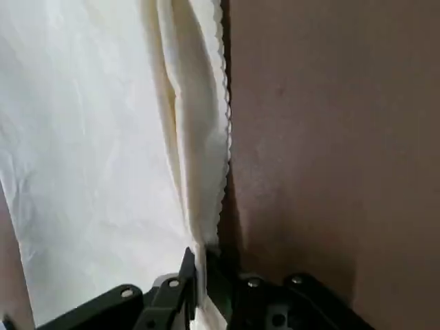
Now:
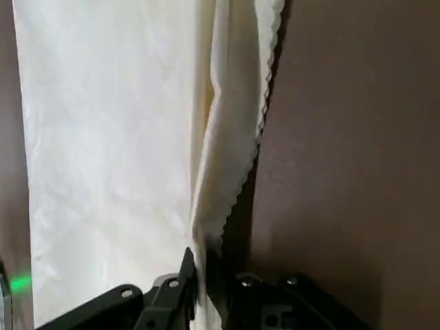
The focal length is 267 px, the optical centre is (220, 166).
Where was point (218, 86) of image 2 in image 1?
moved
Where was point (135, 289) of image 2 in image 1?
on the gripper
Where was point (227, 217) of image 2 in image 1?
moved
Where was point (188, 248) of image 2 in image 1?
moved
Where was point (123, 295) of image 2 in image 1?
on the gripper
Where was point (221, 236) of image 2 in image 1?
moved
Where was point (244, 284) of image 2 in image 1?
on the gripper
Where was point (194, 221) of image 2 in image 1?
moved
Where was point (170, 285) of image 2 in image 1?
on the gripper
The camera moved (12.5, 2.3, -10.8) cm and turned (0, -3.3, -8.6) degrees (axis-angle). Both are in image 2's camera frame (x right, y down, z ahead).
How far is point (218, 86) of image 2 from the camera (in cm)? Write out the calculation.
Match in image 1: it moved, so can't triangulate
Estimated depth: about 11.4 cm
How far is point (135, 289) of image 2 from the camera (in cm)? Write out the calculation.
Match in image 1: it moves with the camera, so can't triangulate
Estimated depth: about 10.6 cm
